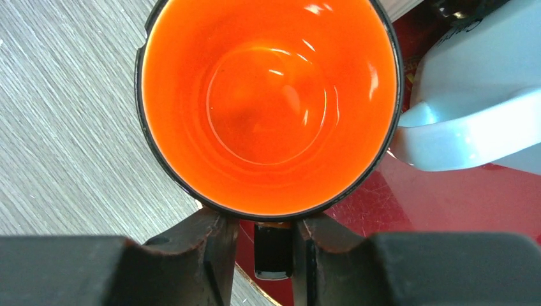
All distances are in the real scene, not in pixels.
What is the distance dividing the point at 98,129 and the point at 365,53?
0.538 feet

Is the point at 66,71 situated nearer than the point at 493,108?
No

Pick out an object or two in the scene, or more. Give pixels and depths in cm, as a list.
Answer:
- light blue cup (485, 95): 10.1 cm
- orange cup (268, 102): 12.5 cm
- red tray (459, 197): 18.6 cm

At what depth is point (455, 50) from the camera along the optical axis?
0.12 m

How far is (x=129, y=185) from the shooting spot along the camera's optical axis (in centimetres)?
18.0

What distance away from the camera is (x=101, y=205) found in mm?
181

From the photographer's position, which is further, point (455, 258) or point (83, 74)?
point (83, 74)

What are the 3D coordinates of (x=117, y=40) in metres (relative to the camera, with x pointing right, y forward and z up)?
(-0.093, 0.170, 0.072)

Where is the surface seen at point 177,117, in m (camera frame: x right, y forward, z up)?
(-0.033, 0.101, 0.014)

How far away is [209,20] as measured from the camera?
3.84 inches

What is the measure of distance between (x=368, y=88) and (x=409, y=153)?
0.03m

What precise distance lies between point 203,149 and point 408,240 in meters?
0.09

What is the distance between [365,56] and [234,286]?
16.7cm

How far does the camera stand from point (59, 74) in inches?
6.73

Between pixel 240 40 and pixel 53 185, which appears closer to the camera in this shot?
pixel 240 40

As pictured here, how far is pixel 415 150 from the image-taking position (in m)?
0.10

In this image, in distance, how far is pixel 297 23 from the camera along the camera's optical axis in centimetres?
10.7

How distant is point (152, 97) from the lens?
0.09 metres
